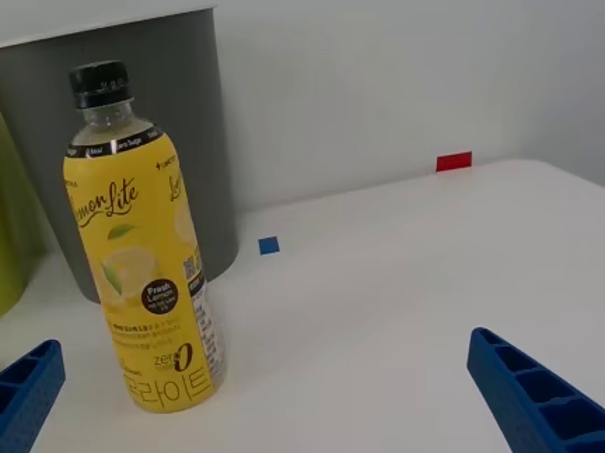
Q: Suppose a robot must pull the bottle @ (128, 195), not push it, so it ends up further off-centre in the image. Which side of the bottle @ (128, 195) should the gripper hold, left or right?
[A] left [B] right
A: A
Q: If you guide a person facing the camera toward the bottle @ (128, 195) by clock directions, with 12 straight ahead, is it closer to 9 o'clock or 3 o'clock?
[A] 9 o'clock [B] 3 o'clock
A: B
